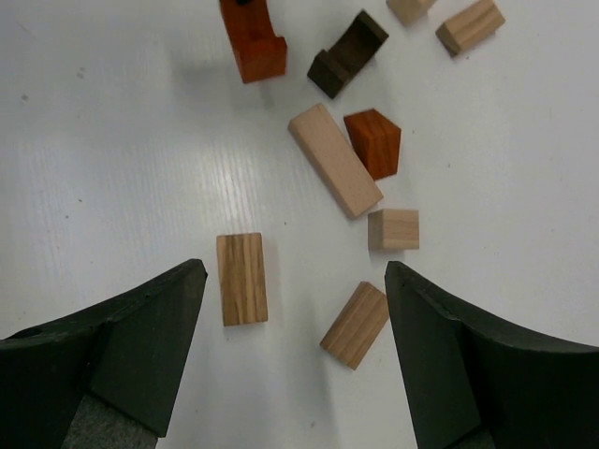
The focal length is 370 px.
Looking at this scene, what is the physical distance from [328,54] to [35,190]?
0.23 metres

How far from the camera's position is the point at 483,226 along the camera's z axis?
321mm

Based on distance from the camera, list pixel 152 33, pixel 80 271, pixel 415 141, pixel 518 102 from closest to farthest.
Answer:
pixel 80 271 → pixel 152 33 → pixel 415 141 → pixel 518 102

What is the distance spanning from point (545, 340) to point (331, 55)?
269 mm

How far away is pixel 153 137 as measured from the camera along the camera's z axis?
26.7 cm

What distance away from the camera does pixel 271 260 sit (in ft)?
0.91

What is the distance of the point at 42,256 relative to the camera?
243 millimetres

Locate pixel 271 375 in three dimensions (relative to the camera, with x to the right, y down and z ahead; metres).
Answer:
(-0.026, 0.113, 0.268)

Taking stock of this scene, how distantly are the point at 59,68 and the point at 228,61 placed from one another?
119 mm

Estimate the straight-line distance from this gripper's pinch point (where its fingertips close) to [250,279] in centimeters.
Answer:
10.1

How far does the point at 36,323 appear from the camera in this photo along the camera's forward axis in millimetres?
238

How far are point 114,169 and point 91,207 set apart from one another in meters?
0.03

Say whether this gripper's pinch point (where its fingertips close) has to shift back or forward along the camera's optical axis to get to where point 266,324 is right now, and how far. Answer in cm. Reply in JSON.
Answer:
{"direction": "forward", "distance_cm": 12.2}

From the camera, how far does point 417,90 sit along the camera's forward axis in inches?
12.60

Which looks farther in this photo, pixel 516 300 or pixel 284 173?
pixel 516 300

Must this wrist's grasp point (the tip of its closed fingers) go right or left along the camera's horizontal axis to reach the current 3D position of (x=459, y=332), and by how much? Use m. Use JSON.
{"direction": "right", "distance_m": 0.038}

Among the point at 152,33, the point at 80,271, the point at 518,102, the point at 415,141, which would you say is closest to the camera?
the point at 80,271

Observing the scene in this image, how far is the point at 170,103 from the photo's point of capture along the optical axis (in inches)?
10.70

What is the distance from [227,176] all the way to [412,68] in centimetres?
18.7

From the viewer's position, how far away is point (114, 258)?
0.829 ft

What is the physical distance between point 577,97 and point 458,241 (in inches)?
7.97

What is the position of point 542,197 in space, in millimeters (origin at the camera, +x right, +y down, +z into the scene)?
(218, -22, 339)

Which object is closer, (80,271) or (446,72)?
(80,271)

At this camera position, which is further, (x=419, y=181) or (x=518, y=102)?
(x=518, y=102)

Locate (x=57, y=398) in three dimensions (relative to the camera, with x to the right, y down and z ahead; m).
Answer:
(-0.045, 0.031, 0.065)

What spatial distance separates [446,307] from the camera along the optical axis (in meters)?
0.09

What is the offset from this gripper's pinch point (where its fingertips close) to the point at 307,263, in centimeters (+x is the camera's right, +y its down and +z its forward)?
(0.6, 1.3, 13.4)
